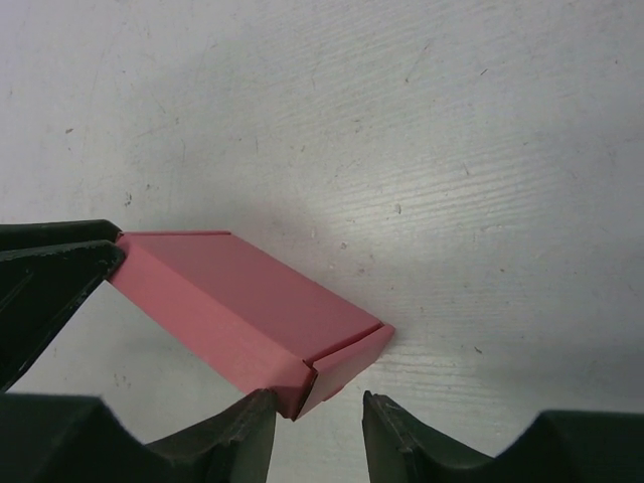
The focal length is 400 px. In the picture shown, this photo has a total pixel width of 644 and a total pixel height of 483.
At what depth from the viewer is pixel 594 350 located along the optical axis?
0.17 meters

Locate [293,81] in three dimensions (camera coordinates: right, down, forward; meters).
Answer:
(-0.016, -0.097, 0.241)

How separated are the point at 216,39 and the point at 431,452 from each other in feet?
0.93

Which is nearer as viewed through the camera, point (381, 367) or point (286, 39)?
point (381, 367)

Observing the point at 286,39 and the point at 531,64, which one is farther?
the point at 286,39

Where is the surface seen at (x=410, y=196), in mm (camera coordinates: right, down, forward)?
(47, -23, 206)

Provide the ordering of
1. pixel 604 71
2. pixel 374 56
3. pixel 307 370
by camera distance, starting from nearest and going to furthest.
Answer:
pixel 307 370 → pixel 604 71 → pixel 374 56

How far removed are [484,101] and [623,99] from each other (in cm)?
5.4

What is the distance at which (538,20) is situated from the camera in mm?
176

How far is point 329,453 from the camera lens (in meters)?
0.23

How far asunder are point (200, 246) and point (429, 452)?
0.17 meters

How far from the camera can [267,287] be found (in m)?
0.20

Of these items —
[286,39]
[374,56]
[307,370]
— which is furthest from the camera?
[286,39]

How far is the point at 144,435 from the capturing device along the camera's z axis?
12.44 inches

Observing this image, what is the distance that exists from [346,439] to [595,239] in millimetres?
164

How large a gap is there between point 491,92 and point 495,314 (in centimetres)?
10.5

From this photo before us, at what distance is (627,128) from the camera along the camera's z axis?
16.0 cm

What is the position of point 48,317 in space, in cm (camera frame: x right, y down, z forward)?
(-12.4, 3.5, 17.9)

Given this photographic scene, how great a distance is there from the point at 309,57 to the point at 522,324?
18.6 centimetres

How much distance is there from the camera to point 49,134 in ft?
1.25

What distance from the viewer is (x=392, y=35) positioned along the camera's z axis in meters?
0.21

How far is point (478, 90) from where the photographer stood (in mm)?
189

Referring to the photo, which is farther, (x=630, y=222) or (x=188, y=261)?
(x=188, y=261)
